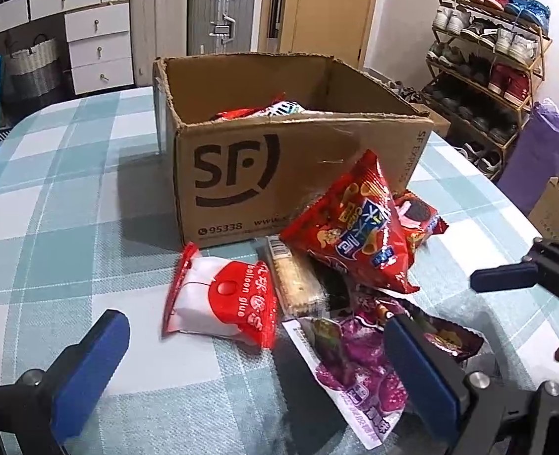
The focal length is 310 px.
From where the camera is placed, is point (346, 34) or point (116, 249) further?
point (346, 34)

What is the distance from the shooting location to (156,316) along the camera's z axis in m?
0.234

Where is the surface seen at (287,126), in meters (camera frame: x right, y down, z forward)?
(0.006, -0.076, 0.221)

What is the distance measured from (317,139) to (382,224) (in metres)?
0.086

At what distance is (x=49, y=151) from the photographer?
1.255ft

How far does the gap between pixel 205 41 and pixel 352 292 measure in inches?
85.63

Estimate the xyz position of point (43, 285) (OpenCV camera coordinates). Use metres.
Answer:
(-0.225, 0.057, 0.225)

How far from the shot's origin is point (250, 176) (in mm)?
245

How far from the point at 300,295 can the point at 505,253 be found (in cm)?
33.4

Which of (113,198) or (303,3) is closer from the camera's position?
(113,198)

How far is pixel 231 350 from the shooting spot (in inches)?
8.82

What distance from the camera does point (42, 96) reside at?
156.0 centimetres

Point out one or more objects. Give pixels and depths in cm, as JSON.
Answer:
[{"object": "checked tablecloth", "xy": [67, 232], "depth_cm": 27.7}, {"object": "purple candy bag", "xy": [357, 376], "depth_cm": 17.8}, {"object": "red chip bag", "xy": [357, 232], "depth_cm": 23.8}, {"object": "open cardboard box", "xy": [290, 162], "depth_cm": 25.0}]

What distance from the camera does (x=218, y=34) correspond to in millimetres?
1824

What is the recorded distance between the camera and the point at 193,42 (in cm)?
181.8

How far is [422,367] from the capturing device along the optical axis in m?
0.079

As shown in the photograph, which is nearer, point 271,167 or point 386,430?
point 386,430

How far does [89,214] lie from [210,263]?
0.573ft
